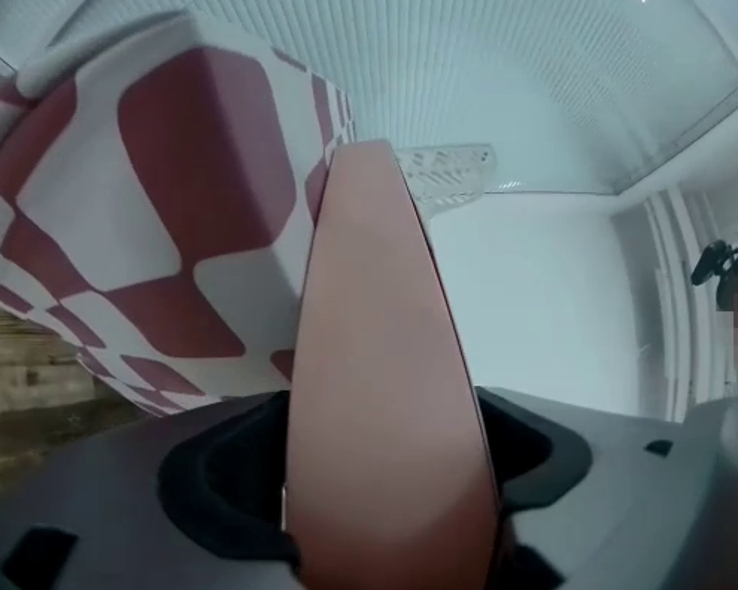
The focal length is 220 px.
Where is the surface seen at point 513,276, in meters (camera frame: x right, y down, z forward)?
(0.636, -0.079, 0.876)

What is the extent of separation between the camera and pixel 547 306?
84.4cm

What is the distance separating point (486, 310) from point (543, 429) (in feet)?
3.012

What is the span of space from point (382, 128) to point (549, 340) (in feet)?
3.555

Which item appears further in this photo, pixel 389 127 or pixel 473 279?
pixel 473 279

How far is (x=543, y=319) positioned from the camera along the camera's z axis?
0.840 meters

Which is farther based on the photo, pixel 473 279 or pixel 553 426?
pixel 473 279

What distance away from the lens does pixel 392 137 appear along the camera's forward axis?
62.8cm

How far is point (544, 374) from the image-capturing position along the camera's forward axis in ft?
2.657

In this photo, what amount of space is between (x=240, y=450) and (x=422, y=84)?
0.729 meters

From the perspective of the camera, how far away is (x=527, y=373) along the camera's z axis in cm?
82.1

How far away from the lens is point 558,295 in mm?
843

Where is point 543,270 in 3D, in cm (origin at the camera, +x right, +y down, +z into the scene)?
(80.1, -10.8, 86.3)

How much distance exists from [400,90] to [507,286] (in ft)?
2.758

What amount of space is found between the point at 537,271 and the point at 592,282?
0.359 metres

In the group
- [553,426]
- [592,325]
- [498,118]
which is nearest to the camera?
[553,426]

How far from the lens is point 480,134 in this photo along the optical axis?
572mm

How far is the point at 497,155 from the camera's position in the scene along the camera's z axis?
64.4 cm

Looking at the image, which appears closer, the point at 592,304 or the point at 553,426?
the point at 553,426

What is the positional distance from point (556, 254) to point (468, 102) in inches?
32.15

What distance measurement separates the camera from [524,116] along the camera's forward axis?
1.526 ft

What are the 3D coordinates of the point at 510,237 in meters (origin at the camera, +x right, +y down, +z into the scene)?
(0.647, -0.262, 0.898)

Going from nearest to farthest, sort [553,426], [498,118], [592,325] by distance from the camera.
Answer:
[553,426]
[498,118]
[592,325]
